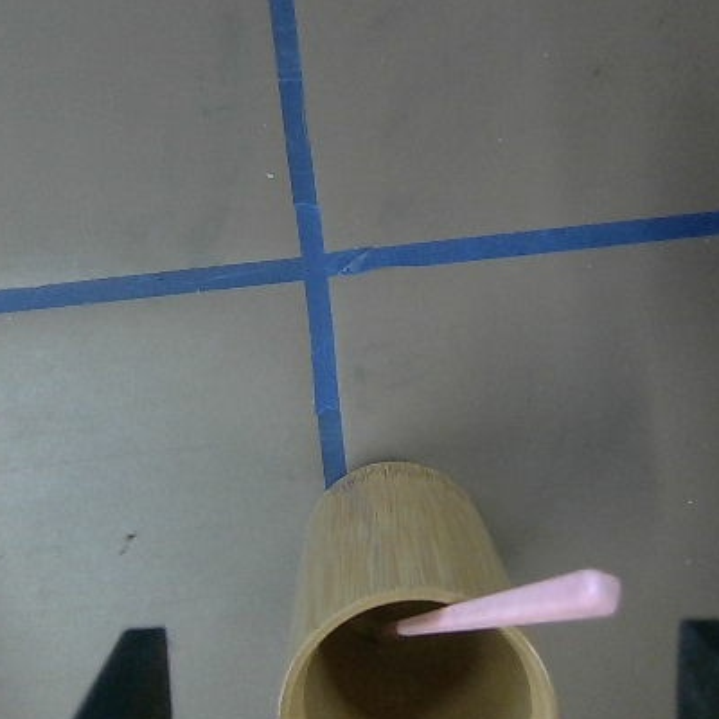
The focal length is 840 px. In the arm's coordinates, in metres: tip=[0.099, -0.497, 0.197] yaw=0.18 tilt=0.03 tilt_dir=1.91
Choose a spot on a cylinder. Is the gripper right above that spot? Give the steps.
Cylinder: at (398, 545)
Where the gripper would land: (387, 435)
Offset right in the image ≈ 0.000 m
Offset up in the image ≈ -0.018 m
Image right, in the arm's axes = (cos(yaw), sin(yaw)) = (cos(0.18), sin(0.18)) = (0.984, 0.179)
Image up, in the arm's axes = (-sin(yaw), cos(yaw)) = (-0.179, 0.984)
Move = offset right * image right + offset up * image up = 0.000 * (0.984, 0.179) + (-0.018) * (-0.179, 0.984) = (0.003, -0.018) m
New position = tip + move = (0.099, -0.497) + (0.003, -0.018) = (0.102, -0.515) m
Distance to move = sqrt(0.003^2 + (-0.018)^2) = 0.018 m
Lined up (within 0.02 m)? 0.018 < 0.02, so yes
